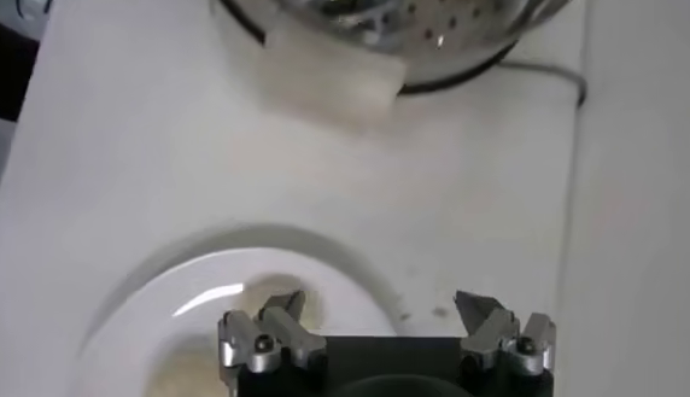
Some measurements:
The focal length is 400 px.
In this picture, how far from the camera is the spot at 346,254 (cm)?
40.0 cm
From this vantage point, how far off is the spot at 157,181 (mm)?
384 mm
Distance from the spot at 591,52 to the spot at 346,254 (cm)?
39.0 cm
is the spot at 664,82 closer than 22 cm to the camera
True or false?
false
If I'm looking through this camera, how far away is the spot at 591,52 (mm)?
473 mm
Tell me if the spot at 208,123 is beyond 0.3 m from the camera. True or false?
true
